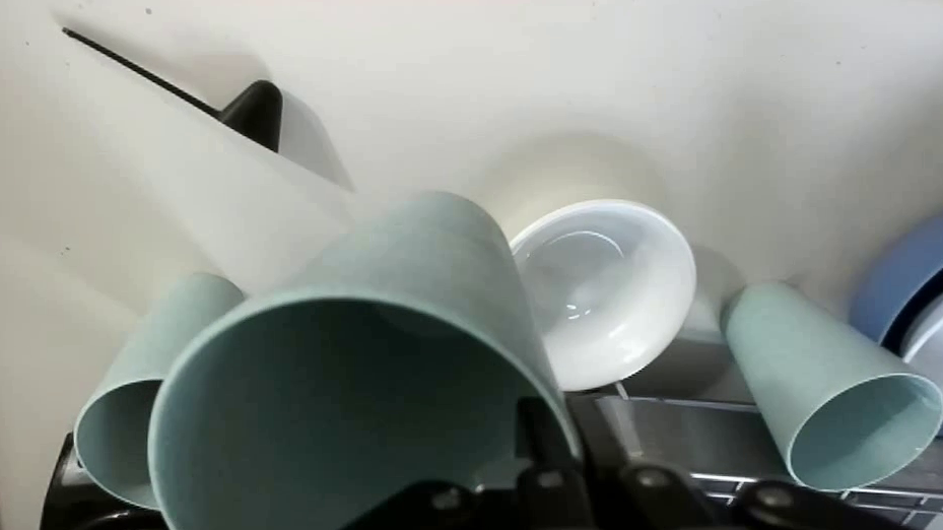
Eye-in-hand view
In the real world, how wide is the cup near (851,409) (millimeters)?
Probably around 78 millimeters.
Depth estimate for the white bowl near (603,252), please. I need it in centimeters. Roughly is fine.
Close to 47 centimeters.
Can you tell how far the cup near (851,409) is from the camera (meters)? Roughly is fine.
It's about 0.46 meters away.
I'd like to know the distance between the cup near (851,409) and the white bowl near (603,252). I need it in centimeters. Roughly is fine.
~18 centimeters
